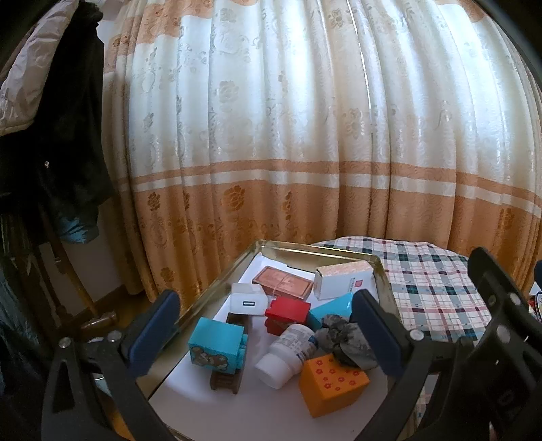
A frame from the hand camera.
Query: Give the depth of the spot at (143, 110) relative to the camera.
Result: 645 mm
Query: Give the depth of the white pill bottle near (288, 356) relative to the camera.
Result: 141 mm
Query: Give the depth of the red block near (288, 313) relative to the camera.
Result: 193 mm
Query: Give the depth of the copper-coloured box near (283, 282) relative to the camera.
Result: 264 mm
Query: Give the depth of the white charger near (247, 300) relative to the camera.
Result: 205 mm
